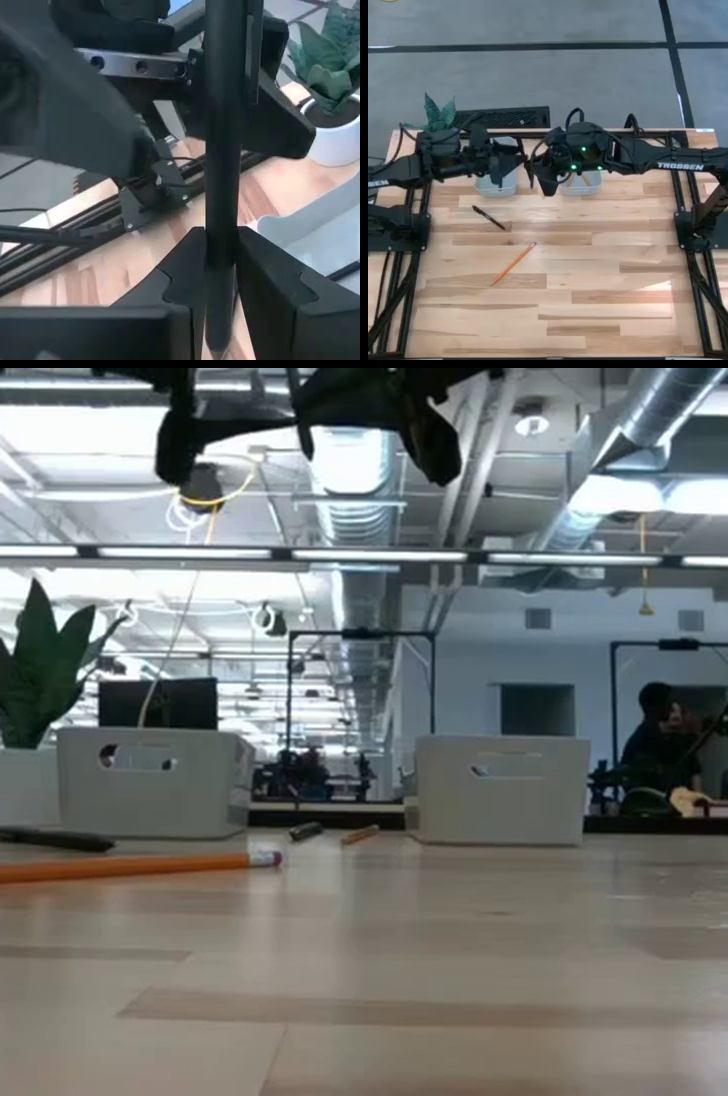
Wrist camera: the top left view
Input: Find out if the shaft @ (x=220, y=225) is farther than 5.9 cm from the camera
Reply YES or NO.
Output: YES
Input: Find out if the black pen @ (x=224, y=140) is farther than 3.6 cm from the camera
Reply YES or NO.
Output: YES
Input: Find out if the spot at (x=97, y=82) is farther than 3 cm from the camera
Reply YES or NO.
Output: YES
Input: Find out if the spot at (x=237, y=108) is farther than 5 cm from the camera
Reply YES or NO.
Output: YES
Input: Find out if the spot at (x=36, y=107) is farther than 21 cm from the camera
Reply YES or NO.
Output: NO
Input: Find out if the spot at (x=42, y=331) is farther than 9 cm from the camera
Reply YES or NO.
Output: NO
